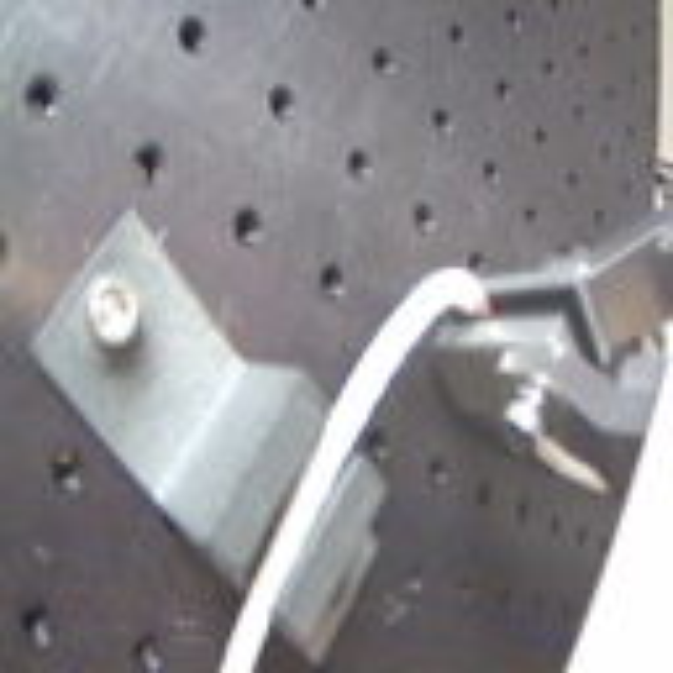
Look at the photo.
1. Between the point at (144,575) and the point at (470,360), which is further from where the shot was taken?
the point at (470,360)
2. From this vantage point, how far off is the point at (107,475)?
101 millimetres
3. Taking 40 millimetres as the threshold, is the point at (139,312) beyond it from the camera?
yes
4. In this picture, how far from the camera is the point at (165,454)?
106 millimetres
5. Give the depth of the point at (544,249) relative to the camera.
190 millimetres
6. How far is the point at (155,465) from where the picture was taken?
104 millimetres
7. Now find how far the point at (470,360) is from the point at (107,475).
82 millimetres
